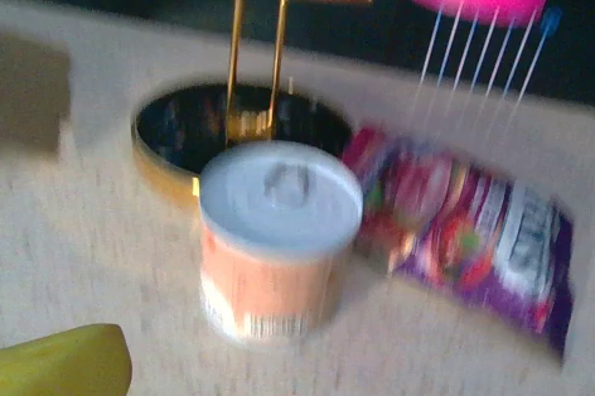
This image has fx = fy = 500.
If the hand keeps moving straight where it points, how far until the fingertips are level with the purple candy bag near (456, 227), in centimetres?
17 centimetres in the pointing direction.
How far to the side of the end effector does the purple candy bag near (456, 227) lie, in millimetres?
Approximately 50 millimetres to the right.
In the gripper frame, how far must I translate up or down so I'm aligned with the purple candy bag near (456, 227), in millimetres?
Move the gripper 83 millimetres down.
